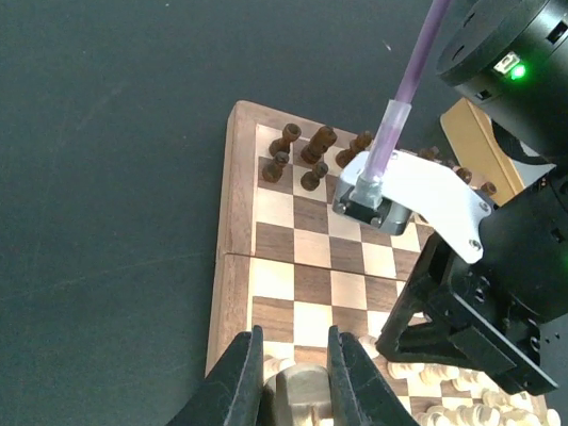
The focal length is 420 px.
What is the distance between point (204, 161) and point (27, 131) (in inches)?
4.98

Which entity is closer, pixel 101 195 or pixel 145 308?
pixel 145 308

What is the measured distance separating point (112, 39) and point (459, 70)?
322mm

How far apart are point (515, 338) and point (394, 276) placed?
0.166 m

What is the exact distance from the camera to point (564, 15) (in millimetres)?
120

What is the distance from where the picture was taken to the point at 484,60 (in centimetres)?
13.2

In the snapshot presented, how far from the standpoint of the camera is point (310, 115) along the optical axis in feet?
1.378

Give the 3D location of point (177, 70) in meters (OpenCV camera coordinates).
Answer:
(-0.095, -0.128, 0.377)

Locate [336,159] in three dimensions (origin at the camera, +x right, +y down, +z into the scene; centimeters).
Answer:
(4.7, -4.8, 37.3)

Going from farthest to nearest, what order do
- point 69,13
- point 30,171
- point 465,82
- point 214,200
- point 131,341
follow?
point 69,13 → point 214,200 → point 30,171 → point 131,341 → point 465,82

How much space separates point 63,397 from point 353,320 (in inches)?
7.51

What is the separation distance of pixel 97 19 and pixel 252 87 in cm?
14.6

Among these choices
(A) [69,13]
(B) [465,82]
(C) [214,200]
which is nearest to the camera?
(B) [465,82]

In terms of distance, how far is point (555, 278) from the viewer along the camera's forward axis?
0.554ft

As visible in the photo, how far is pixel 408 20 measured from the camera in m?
0.591

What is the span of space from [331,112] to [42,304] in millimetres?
312

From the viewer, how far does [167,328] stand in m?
0.278

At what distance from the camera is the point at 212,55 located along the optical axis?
0.403 meters

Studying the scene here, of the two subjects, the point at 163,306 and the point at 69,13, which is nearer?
the point at 163,306

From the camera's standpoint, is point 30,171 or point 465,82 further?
point 30,171

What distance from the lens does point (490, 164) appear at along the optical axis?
451 mm

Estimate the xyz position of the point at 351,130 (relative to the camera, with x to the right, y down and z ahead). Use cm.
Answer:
(7.0, -8.6, 43.5)

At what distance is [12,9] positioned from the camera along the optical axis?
33.7 centimetres
